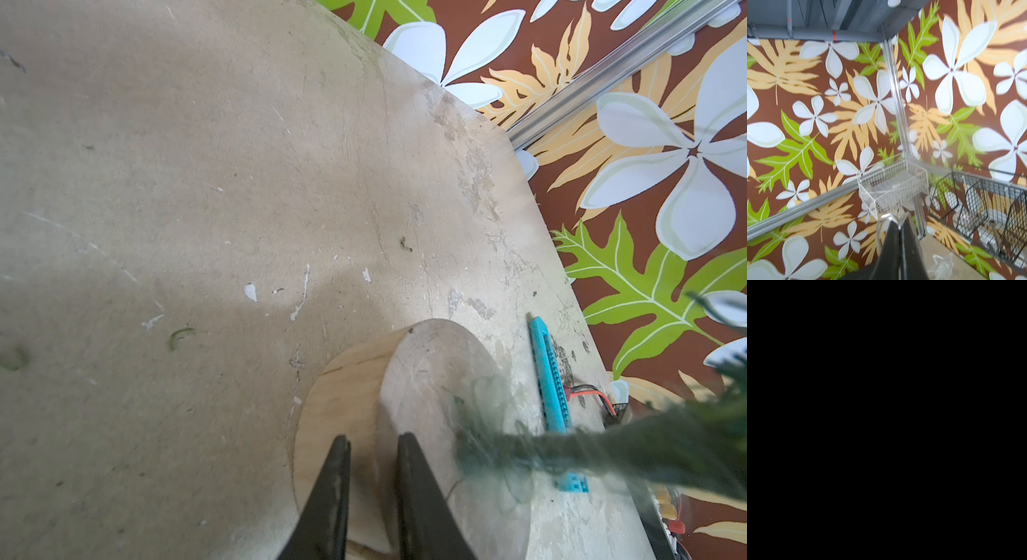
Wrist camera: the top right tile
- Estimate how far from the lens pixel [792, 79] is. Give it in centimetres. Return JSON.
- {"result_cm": 56.3}
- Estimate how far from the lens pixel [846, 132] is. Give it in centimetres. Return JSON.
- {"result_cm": 66.2}
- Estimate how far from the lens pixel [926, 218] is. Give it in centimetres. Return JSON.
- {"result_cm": 84.7}
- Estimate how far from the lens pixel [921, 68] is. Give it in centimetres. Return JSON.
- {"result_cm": 59.4}
